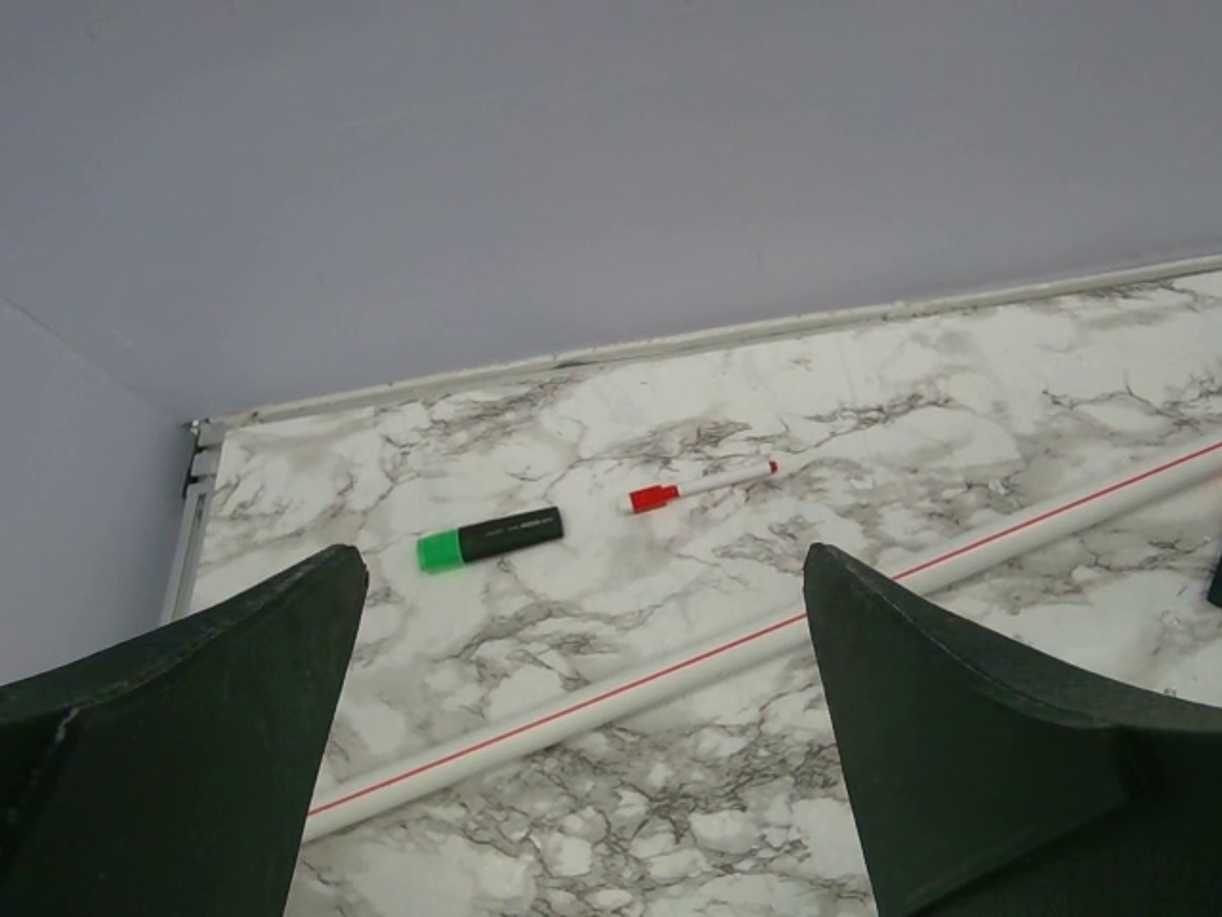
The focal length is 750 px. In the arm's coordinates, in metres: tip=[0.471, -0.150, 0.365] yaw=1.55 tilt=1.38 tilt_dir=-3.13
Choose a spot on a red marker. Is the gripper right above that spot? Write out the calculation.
Red marker: pixel (659, 495)
Going straight down, the gripper lands at: (695, 776)
Offset right in the image: about -0.016 m
Offset up in the image: about 0.183 m
Image right, in the arm's axes = (cos(yaw), sin(yaw)) = (cos(1.55), sin(1.55)) = (0.021, 1.000)
Image up, in the arm's axes = (-sin(yaw), cos(yaw)) = (-1.000, 0.021)
Move = offset right * image right + offset up * image up = -0.016 * (0.021, 1.000) + 0.183 * (-1.000, 0.021) = (-0.183, -0.012) m
Target = tip + move = (0.471, -0.150) + (-0.183, -0.012) = (0.288, -0.162) m
Distance to move = sqrt((-0.183)^2 + (-0.012)^2) = 0.183 m
Lined up (within 0.02 m)? 0.183 >= 0.02, so no
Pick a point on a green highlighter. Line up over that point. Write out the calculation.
Green highlighter: pixel (451, 549)
Going straight down, the gripper lands at: (695, 776)
Offset right in the image: about -0.164 m
Offset up in the image: about 0.151 m
Image right, in the arm's axes = (cos(yaw), sin(yaw)) = (cos(1.55), sin(1.55)) = (0.021, 1.000)
Image up, in the arm's axes = (-sin(yaw), cos(yaw)) = (-1.000, 0.021)
Move = offset right * image right + offset up * image up = -0.164 * (0.021, 1.000) + 0.151 * (-1.000, 0.021) = (-0.154, -0.161) m
Target = tip + move = (0.471, -0.150) + (-0.154, -0.161) = (0.317, -0.311) m
Distance to move = sqrt((-0.154)^2 + (-0.161)^2) = 0.223 m
Lined up before the move (within 0.02 m)? 0.223 >= 0.02, so no
